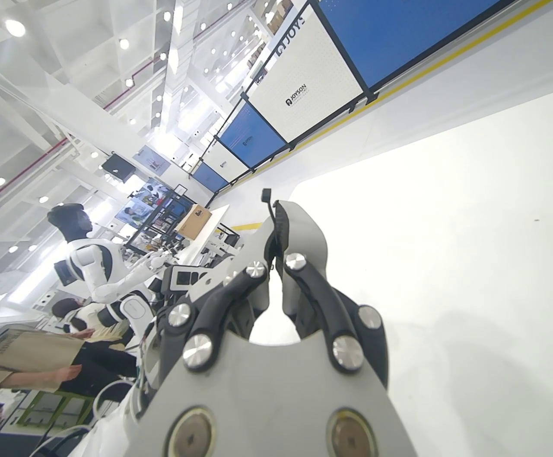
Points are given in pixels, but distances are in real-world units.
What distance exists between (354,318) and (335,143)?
2.40 metres

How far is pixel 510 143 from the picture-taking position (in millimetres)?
281

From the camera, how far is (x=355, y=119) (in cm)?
223.9

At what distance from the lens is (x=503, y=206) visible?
248 millimetres

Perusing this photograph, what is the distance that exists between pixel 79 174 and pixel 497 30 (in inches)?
244.80

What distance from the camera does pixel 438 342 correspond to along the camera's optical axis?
219 millimetres

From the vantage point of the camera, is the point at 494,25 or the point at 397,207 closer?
the point at 397,207

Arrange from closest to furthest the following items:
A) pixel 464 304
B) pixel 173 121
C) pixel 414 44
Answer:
pixel 464 304 → pixel 414 44 → pixel 173 121

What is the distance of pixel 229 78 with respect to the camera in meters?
4.89

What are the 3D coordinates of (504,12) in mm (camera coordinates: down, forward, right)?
(-1517, 1417, 1623)

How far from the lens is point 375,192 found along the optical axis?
0.42 m

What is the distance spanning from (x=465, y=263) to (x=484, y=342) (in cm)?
8.7

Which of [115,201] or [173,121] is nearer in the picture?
[115,201]

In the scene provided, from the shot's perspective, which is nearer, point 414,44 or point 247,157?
point 414,44

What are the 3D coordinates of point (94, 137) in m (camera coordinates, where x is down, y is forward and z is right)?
(-1.219, 3.053, -3.092)

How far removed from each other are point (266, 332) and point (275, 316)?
0.04m

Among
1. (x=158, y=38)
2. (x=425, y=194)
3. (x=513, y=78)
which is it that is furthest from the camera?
(x=158, y=38)

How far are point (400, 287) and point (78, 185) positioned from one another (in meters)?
5.90

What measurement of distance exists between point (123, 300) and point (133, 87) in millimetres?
4922

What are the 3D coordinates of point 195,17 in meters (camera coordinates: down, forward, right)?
(-3.731, 3.648, -1.791)

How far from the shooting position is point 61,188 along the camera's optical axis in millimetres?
3814

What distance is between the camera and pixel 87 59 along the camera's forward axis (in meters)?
3.02

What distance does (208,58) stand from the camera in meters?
4.62
